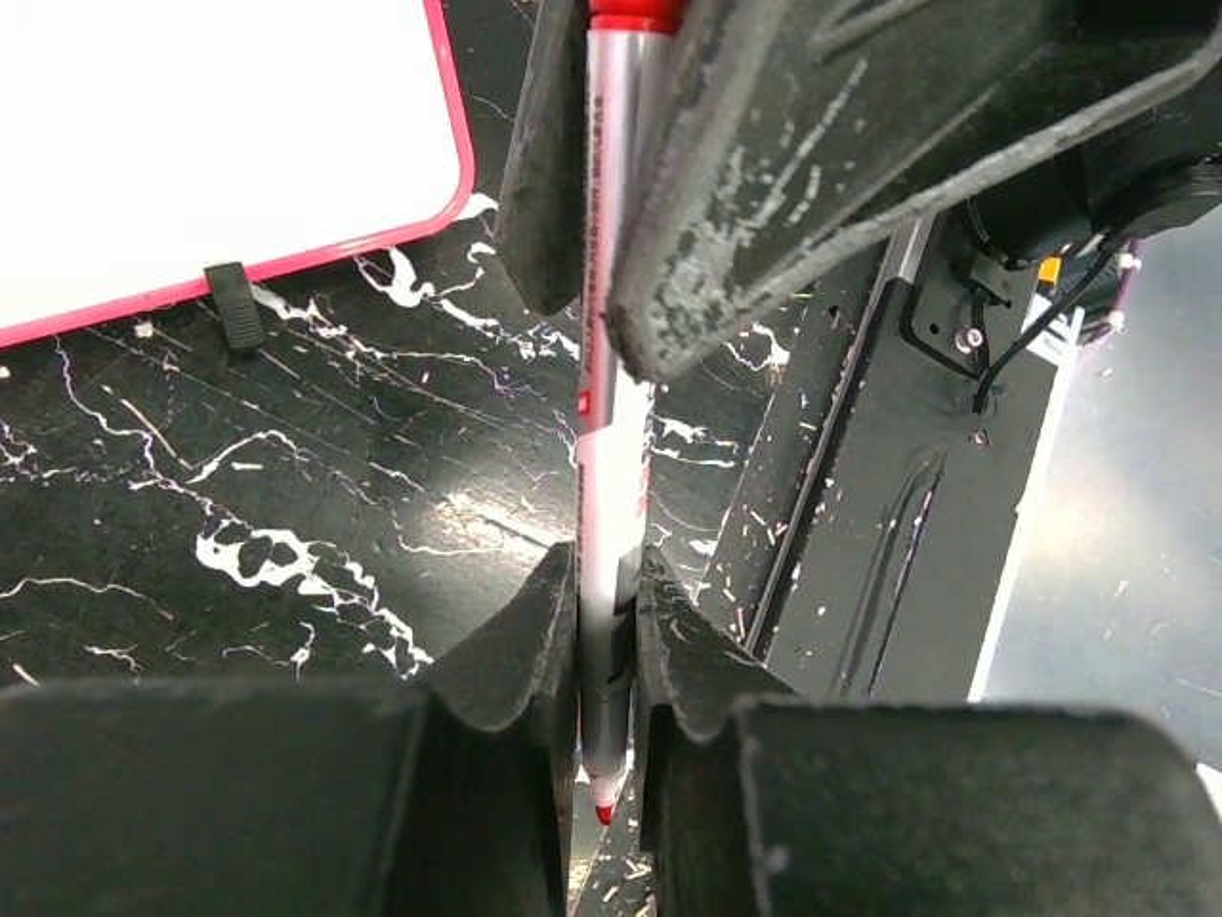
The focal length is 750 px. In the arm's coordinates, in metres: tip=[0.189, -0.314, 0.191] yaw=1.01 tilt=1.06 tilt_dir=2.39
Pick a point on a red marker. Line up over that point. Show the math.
Red marker: pixel (631, 29)
Spot straight below the gripper: (473, 573)
Offset right in the image ≈ -0.023 m, ignoring height (the point only appears right of the landing spot because of the viewpoint)
Offset up in the image ≈ 0.053 m
Image right, in the arm's axes = (cos(yaw), sin(yaw)) = (cos(1.01), sin(1.01)) = (0.532, 0.847)
Image up, in the arm's axes = (-sin(yaw), cos(yaw)) = (-0.847, 0.532)
Move = offset right × image right + offset up × image up = -0.023 × (0.532, 0.847) + 0.053 × (-0.847, 0.532) = (-0.057, 0.009) m
New position = tip + move = (0.189, -0.314) + (-0.057, 0.009) = (0.132, -0.305) m
Length of the move = √((-0.057)² + 0.009²) = 0.058 m
Lined up before moving (within 0.02 m)? 0.058 ≥ 0.02, so no
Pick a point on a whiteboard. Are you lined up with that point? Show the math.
Whiteboard: pixel (270, 134)
Spot straight below the gripper: (473, 573)
Offset right in the image ≈ -0.085 m
Offset up in the image ≈ 0.149 m
Image right, in the arm's axes = (cos(yaw), sin(yaw)) = (cos(1.01), sin(1.01)) = (0.532, 0.847)
Image up, in the arm's axes = (-sin(yaw), cos(yaw)) = (-0.847, 0.532)
Move = offset right × image right + offset up × image up = -0.085 × (0.532, 0.847) + 0.149 × (-0.847, 0.532) = (-0.171, 0.007) m
New position = tip + move = (0.189, -0.314) + (-0.171, 0.007) = (0.018, -0.307) m
Length of the move = √((-0.171)² + 0.007²) = 0.171 m
Lined up (within 0.02 m)? 0.171 ≥ 0.02, so no
